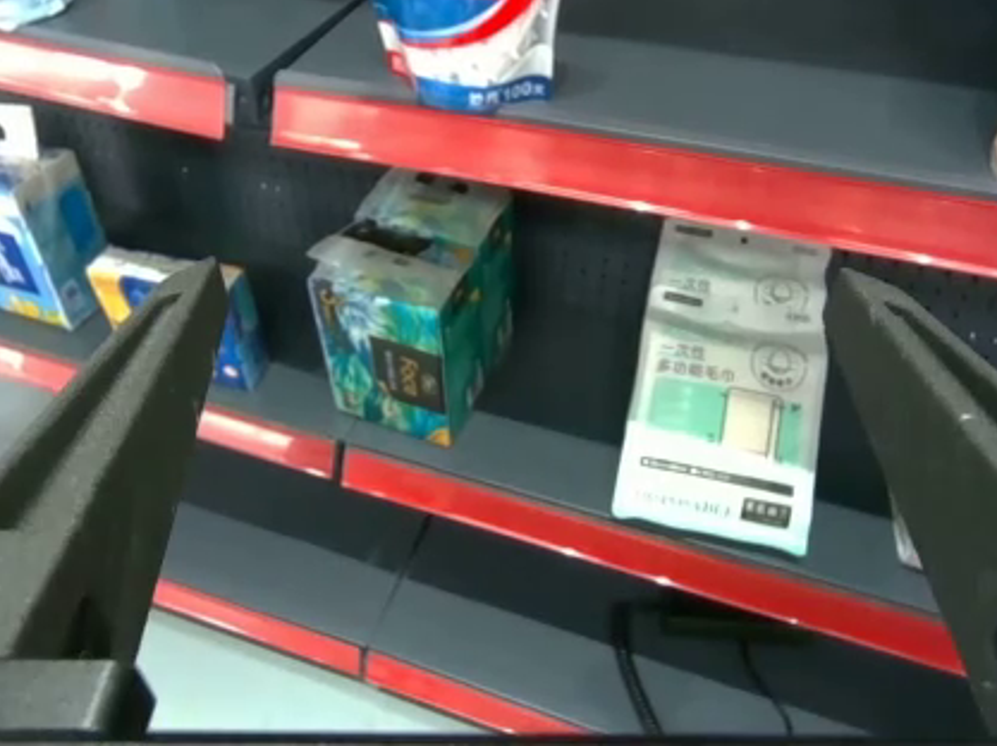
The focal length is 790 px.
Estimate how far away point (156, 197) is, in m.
0.949
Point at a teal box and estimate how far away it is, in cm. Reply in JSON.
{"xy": [13, 204], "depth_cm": 76.6}
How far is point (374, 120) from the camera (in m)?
0.504
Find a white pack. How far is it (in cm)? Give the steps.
Pixel: (720, 443)
Edge pixels: (638, 370), (822, 402)
Size in the image = sqrt((822 - 638)^2 + (402 - 370)^2) = 187 px
Actual size ≈ 16.5 cm
Distance from the camera = focal length * actual size / size in the image = 790 * 16.5 / 187 = 69.7 cm
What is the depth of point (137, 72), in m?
0.535
